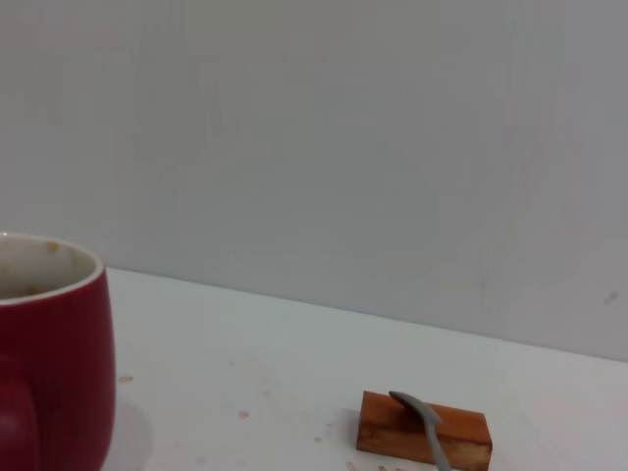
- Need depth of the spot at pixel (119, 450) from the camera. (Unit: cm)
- About 25.7 cm.
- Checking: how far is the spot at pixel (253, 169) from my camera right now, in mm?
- 439 mm, roughly.
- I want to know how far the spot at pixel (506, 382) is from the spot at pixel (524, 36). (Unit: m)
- Looks like 0.222 m.
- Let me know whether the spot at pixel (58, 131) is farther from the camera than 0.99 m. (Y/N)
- N
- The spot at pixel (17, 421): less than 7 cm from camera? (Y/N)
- N
